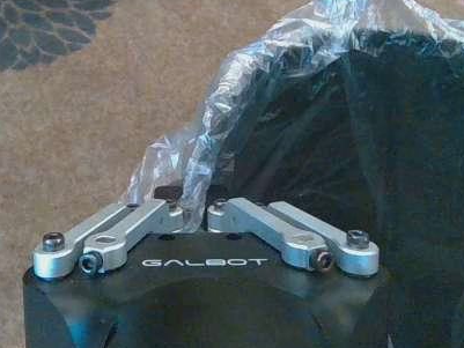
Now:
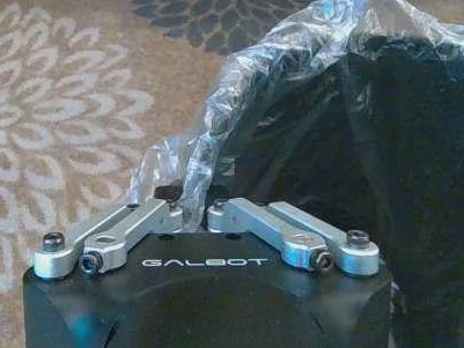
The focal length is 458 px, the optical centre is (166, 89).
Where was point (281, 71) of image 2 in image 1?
moved
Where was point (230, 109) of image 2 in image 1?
moved
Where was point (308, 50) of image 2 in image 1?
moved
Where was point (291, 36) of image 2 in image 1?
moved
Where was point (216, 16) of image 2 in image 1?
out of view
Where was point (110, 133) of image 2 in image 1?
out of view
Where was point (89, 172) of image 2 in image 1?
out of view
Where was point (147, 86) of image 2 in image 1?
out of view
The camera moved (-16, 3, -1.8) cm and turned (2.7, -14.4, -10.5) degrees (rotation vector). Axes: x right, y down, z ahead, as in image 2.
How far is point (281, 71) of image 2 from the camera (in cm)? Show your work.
Match in image 1: it moved, so can't triangulate
Depth by eye ~ 20.3 cm
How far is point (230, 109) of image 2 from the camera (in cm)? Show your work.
Match in image 1: it moved, so can't triangulate
Depth by eye ~ 18.3 cm
